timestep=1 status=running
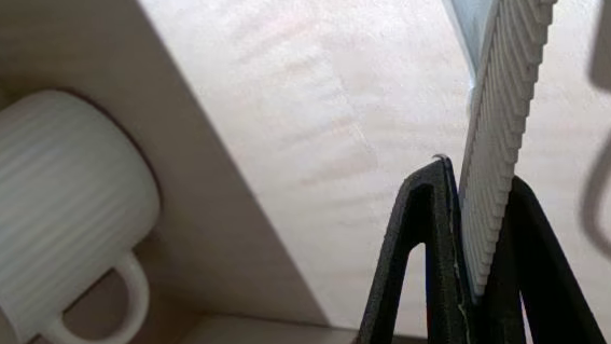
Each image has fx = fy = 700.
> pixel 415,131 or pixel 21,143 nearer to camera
pixel 415,131
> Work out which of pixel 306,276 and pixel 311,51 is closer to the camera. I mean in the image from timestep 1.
pixel 311,51
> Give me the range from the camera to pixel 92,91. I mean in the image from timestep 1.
35.3 cm
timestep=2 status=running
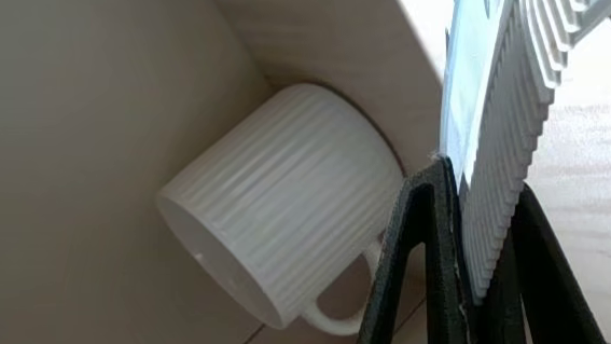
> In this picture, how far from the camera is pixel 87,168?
36.7 cm
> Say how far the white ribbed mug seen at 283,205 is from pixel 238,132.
5.0 cm
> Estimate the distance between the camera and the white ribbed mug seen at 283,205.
32.7 cm
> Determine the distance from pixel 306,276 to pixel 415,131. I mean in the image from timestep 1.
12.1 cm
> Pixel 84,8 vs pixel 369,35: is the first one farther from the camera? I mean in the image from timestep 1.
yes
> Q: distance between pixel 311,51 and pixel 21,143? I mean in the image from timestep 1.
15.7 cm
